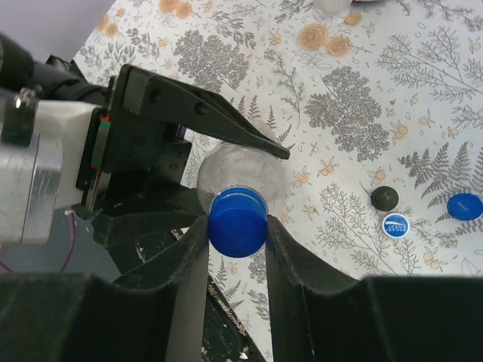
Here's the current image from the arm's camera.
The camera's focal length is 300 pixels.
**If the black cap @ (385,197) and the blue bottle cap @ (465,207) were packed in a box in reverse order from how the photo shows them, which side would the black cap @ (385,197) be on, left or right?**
Right.

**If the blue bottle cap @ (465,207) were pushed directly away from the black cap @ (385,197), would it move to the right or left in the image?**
Right.

